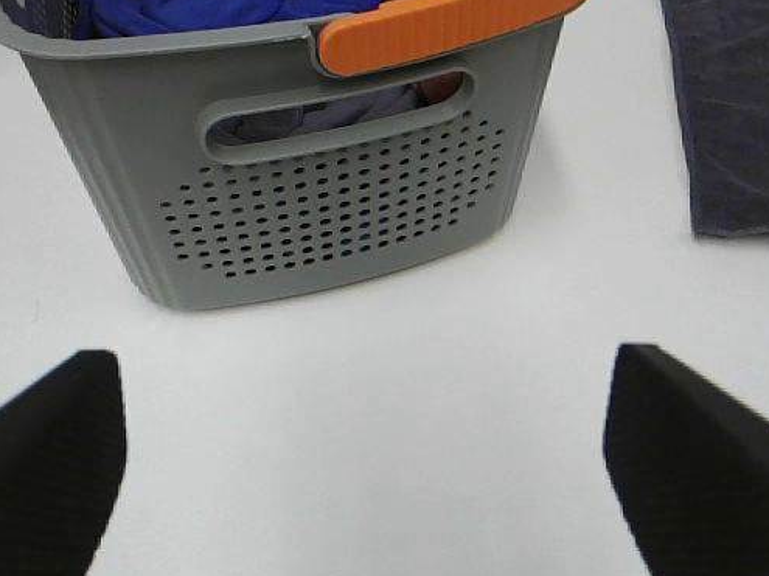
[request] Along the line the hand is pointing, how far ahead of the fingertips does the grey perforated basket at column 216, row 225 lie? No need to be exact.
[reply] ~9 inches.
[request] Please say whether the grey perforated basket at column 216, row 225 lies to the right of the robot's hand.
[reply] Nope.
